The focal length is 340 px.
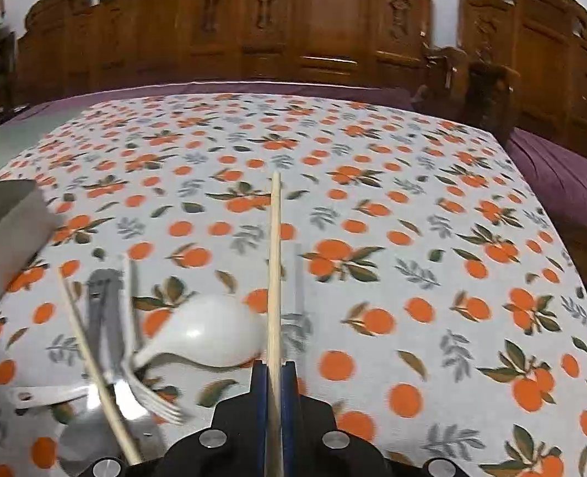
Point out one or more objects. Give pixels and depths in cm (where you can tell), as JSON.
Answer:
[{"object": "metal spoon", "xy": [92, 435], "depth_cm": 13.9}, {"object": "purple cushioned bench", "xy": [577, 187]}, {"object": "orange-print cloth", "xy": [385, 204], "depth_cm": 31.9}, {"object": "pale wooden chopstick", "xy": [273, 270], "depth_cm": 14.8}]

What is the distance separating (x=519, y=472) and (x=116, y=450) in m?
0.228

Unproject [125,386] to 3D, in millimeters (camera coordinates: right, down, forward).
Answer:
(-95, 82, 162)

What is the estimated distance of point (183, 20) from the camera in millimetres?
1129

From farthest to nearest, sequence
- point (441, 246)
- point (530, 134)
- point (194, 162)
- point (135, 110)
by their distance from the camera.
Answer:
point (530, 134) > point (135, 110) > point (194, 162) > point (441, 246)

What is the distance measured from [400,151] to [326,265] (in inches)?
9.76

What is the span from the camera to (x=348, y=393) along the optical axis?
0.563 ft

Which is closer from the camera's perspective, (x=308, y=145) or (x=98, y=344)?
(x=98, y=344)

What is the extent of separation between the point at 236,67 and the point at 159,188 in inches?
41.00

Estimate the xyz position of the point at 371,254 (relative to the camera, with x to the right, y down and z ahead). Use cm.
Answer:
(6.1, 1.1, 26.2)

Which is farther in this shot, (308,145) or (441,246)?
(308,145)

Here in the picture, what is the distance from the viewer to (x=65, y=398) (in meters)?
0.153

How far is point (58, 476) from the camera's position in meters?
0.116

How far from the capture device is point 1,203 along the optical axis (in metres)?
0.286

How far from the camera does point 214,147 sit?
41.2 cm

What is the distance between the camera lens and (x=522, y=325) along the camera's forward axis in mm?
209

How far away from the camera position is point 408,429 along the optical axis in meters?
0.154

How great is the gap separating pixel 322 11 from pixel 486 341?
122.9 cm
